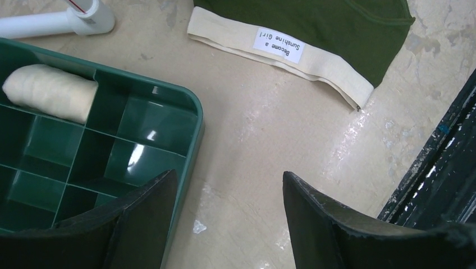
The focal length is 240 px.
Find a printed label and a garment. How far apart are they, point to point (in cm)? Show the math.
Printed label: pixel (273, 42), depth: about 31.8 cm
Garment: pixel (349, 32), depth: about 32.1 cm
Gap across the image: about 10.3 cm
Depth gap = 32.1 - 31.8 = 0.3 cm
Distance = sqrt(gap across the image^2 + depth gap^2) = sqrt(10.3^2 + 0.3^2) = 10.3 cm
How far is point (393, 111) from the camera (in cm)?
31.7
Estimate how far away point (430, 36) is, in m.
0.32
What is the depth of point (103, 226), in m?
0.07
